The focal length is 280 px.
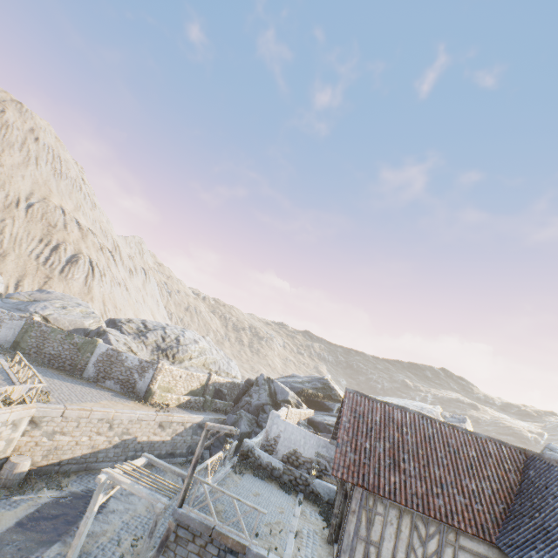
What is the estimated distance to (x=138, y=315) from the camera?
211 feet

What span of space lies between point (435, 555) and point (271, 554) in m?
5.46

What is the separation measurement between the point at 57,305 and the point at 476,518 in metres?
35.4

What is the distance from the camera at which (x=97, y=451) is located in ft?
56.4

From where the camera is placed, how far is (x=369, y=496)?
1004 centimetres

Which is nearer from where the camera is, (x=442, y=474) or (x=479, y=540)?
(x=479, y=540)

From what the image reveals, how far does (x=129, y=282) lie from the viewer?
7369 centimetres

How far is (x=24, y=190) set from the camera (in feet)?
190

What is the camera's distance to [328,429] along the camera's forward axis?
79.0 feet

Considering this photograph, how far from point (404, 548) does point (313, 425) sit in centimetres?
1710

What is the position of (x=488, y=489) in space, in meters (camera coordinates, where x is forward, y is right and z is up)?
(10.43, 7.84, -7.87)

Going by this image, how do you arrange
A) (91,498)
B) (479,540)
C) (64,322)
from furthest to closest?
1. (64,322)
2. (91,498)
3. (479,540)

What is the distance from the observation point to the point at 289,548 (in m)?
10.2

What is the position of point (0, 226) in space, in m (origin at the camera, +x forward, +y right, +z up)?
(46.75, -46.68, 8.84)

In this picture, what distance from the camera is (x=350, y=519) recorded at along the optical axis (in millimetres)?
9883

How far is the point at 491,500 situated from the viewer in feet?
33.2

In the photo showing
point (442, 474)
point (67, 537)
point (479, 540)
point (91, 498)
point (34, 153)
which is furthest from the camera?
point (34, 153)

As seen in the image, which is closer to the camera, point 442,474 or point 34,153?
point 442,474

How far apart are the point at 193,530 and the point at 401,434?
8.97m

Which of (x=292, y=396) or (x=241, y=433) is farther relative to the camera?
(x=292, y=396)

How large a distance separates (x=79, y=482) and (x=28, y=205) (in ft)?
204

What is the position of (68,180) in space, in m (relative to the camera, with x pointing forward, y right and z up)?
(75.31, -56.84, 26.48)

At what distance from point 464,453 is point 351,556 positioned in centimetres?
603
